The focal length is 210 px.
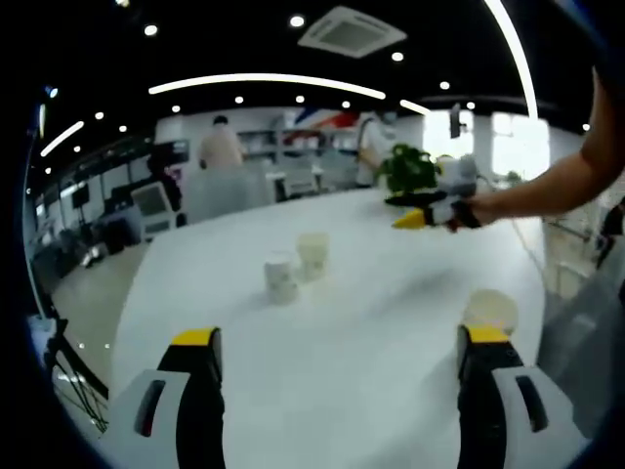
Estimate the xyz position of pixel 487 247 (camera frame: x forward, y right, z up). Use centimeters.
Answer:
(53.7, 49.6, -2.2)

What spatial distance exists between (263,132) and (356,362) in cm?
538.3

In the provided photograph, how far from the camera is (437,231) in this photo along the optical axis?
26.54 inches

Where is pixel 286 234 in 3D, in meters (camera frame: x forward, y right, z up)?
(0.679, -0.155, 0.019)

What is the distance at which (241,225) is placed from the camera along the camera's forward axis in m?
0.798

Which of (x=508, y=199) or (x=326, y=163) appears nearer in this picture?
(x=508, y=199)

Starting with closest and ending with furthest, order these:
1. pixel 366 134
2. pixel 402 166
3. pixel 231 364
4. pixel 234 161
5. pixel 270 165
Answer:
pixel 231 364 < pixel 402 166 < pixel 366 134 < pixel 234 161 < pixel 270 165

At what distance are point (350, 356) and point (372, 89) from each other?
17.707 ft

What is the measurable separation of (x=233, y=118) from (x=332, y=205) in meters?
4.649

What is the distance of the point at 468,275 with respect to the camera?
1.359ft

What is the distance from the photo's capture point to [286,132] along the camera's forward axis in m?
4.789

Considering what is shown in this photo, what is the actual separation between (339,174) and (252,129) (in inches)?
109.94

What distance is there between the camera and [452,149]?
15.369 feet

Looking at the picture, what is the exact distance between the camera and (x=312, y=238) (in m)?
0.435

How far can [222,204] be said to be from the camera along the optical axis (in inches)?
37.47

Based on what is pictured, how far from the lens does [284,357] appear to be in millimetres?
253

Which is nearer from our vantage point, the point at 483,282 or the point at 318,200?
the point at 483,282
